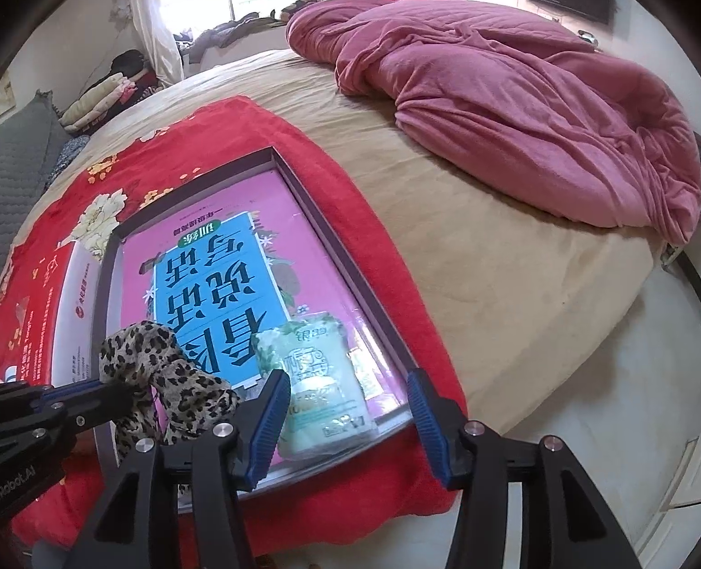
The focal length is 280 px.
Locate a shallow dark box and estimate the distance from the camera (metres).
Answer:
[343,253], 0.184 metres

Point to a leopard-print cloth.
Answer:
(172, 375)

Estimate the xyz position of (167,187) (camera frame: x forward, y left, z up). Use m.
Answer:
(0.328, 0.267, 0.148)

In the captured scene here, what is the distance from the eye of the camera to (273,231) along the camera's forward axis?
0.239m

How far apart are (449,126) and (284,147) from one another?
205mm

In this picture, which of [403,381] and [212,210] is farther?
[212,210]

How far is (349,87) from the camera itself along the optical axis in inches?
16.82

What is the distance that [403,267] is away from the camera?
203 mm

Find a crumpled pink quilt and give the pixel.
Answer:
[536,112]

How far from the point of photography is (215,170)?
268 mm

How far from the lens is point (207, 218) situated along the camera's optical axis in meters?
0.261

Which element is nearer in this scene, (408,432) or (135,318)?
(408,432)

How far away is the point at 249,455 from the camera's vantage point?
64mm

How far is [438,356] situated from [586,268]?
0.204 meters

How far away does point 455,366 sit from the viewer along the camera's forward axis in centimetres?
17.1

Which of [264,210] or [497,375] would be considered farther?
[264,210]

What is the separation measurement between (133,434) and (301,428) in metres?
0.094

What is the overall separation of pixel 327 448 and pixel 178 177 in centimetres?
40.9

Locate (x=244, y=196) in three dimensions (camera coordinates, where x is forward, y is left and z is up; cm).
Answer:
(27.2, 11.3, 9.5)

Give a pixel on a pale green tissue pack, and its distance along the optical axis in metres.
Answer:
(317, 375), 0.135 metres

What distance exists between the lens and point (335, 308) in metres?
0.191
